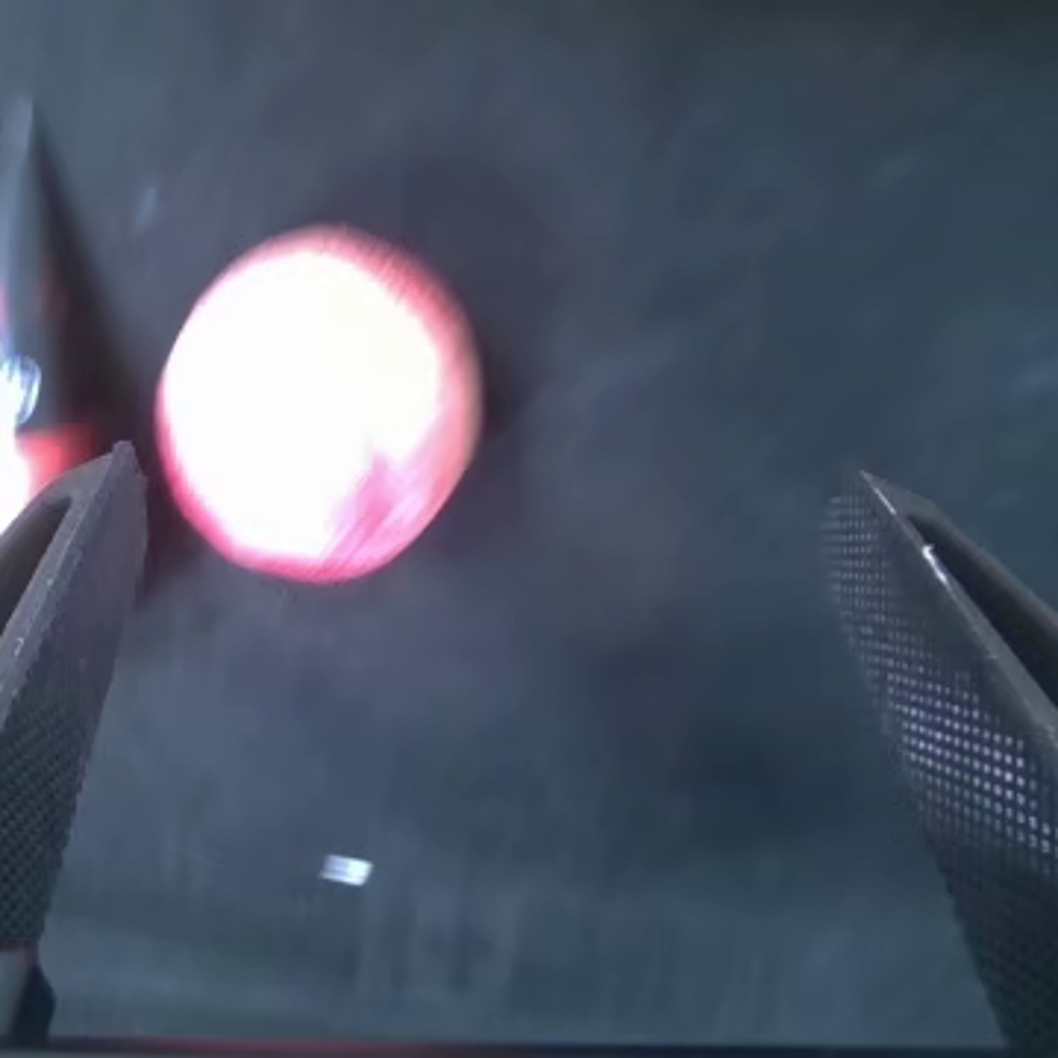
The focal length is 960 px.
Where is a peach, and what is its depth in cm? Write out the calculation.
Position in the image: (321, 404)
Opposite edges: (177, 337), (461, 479)
Size in the image = √((461 − 177)² + (479 − 337)²) = 318 px
Real size ≈ 6.5 cm
Depth = focal length × real size / size in the image = 960 × 6.5 / 318 = 19.6 cm
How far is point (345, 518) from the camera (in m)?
0.190
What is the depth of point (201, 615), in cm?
27.7
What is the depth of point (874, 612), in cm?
11.5
